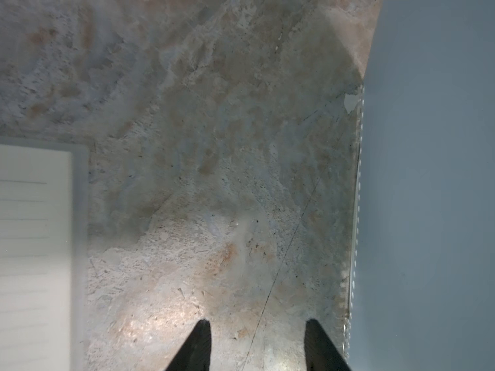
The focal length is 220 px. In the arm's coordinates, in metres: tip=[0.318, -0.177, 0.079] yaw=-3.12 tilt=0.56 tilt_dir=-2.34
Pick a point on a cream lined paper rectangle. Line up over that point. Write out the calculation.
Cream lined paper rectangle: at (6, 256)
Going straight down, the gripper lands at: (218, 268)
Gap right in the image ~ -0.109 m
Gap up in the image ~ 0.023 m
Image right, in the arm's axes = (cos(yaw), sin(yaw)) = (cos(-3.12), sin(-3.12)) = (-1.000, -0.022)
Image up, in the arm's axes = (-sin(yaw), cos(yaw)) = (0.022, -1.000)
Move = gap right * image right + gap up * image up = -0.109 * (-1.000, -0.022) + 0.023 * (0.022, -1.000) = (0.110, -0.021) m
Goal = tip + move = (0.318, -0.177) + (0.110, -0.021) = (0.428, -0.198) m
Distance to move = sqrt(0.110**2 + (-0.021)**2) = 0.112 m
Lined up before the move (within 0.02 m)? 0.112 >= 0.02, so no
